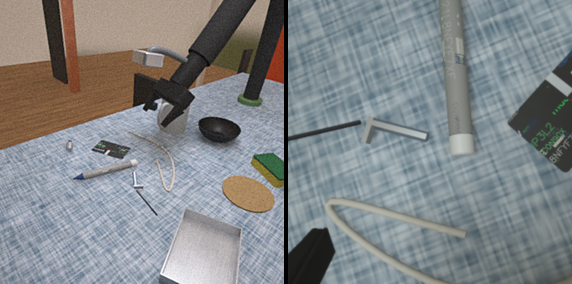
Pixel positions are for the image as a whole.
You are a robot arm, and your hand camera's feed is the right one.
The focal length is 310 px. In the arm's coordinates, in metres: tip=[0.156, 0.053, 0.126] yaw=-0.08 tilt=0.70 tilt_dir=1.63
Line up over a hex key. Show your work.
Hex key: at (392, 130)
Where the gripper would land if it went straight down: (493, 216)
Gap right in the picture ≈ -0.072 m
Gap up in the picture ≈ 0.058 m
Picture right, in the arm's axes = (cos(yaw), sin(yaw)) = (cos(-0.08), sin(-0.08)) = (0.997, -0.080)
Picture up, in the arm's axes = (-sin(yaw), cos(yaw)) = (0.080, 0.997)
Move = gap right × picture right + gap up × picture up = -0.072 × (0.997, -0.080) + 0.058 × (0.080, 0.997) = (-0.067, 0.064) m
New position = tip + move = (0.156, 0.053) + (-0.067, 0.064) = (0.089, 0.117) m
Length of the move = √((-0.067)² + 0.064²) = 0.093 m
Lined up before the move (within 0.02 m)? 0.093 ≥ 0.02, so no
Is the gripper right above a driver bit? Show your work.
Driver bit: at (318, 131)
Where the gripper would land if it went straight down: (493, 216)
Gap right in the picture ≈ -0.131 m
Gap up in the picture ≈ 0.059 m
Picture right, in the arm's axes = (cos(yaw), sin(yaw)) = (cos(-0.08), sin(-0.08)) = (0.997, -0.080)
Picture up, in the arm's axes = (-sin(yaw), cos(yaw)) = (0.080, 0.997)
Move = gap right × picture right + gap up × picture up = -0.131 × (0.997, -0.080) + 0.059 × (0.080, 0.997) = (-0.126, 0.069) m
New position = tip + move = (0.156, 0.053) + (-0.126, 0.069) = (0.030, 0.122) m
Length of the move = √((-0.126)² + 0.069²) = 0.144 m
Lined up (within 0.02 m)? 0.144 ≥ 0.02, so no
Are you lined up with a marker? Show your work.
Marker: at (455, 69)
Where the gripper would land if it went straight down: (493, 216)
Gap right in the picture ≈ -0.025 m
Gap up in the picture ≈ 0.099 m
Picture right, in the arm's axes = (cos(yaw), sin(yaw)) = (cos(-0.08), sin(-0.08)) = (0.997, -0.080)
Picture up, in the arm's axes = (-sin(yaw), cos(yaw)) = (0.080, 0.997)
Move = gap right × picture right + gap up × picture up = -0.025 × (0.997, -0.080) + 0.099 × (0.080, 0.997) = (-0.017, 0.101) m
New position = tip + move = (0.156, 0.053) + (-0.017, 0.101) = (0.139, 0.154) m
Length of the move = √((-0.017)² + 0.101²) = 0.102 m
Lined up (within 0.02 m)? 0.102 ≥ 0.02, so no
